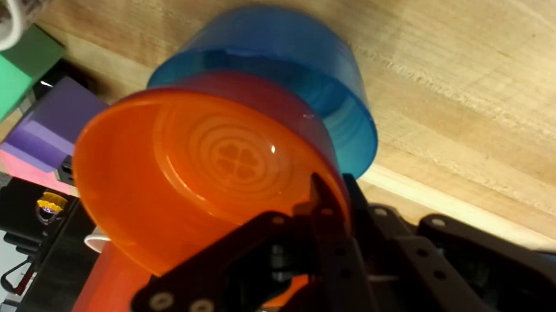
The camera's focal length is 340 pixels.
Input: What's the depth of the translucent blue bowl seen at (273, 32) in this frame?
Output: I'd estimate 145 mm.
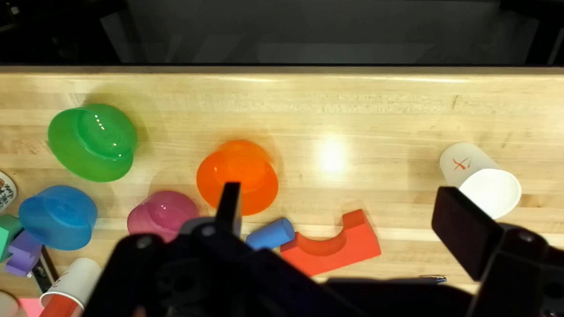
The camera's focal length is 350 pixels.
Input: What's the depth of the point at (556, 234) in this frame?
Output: I'd estimate 586 mm.
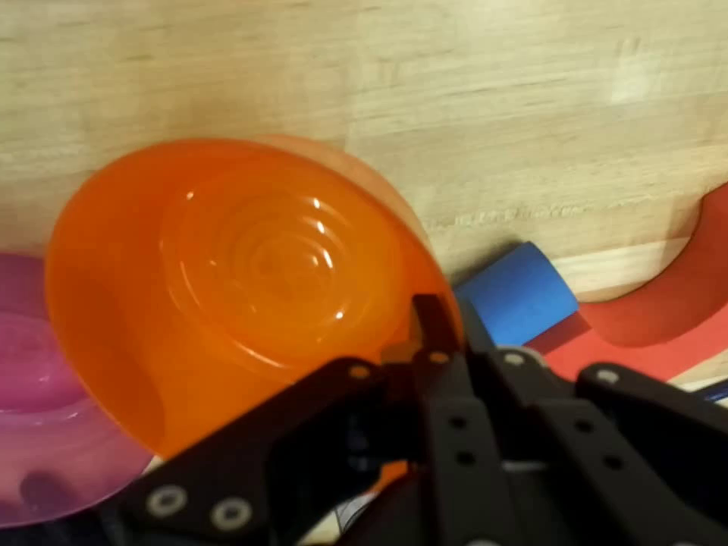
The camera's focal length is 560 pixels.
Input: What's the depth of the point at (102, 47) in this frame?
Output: I'd estimate 169 mm.
